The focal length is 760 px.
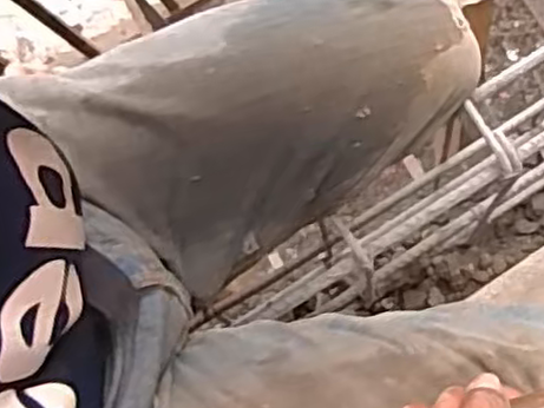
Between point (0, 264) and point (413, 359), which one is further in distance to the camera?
point (413, 359)

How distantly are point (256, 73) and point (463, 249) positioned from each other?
1.472ft

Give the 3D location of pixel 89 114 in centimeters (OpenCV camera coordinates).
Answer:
(-10.7, -5.7, 52.1)

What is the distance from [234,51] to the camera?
0.527 m

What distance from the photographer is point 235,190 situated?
0.529m

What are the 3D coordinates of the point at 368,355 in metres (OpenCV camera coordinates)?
(0.060, 0.091, 0.465)

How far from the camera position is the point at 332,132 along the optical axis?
0.535 m

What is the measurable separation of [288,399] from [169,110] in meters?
0.197

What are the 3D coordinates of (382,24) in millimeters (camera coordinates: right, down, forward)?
(80, -130, 544)

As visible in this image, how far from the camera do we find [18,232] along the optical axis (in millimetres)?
337

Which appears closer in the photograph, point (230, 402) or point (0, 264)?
point (0, 264)

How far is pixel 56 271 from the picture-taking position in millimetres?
364

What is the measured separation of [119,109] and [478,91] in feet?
0.901

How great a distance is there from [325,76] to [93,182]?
6.25 inches

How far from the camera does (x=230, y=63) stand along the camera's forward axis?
523 millimetres

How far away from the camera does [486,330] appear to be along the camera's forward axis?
1.524 feet

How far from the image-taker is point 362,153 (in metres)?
0.554

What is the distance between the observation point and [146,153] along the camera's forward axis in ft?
1.705

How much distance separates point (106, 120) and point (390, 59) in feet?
0.619

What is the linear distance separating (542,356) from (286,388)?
15.2cm
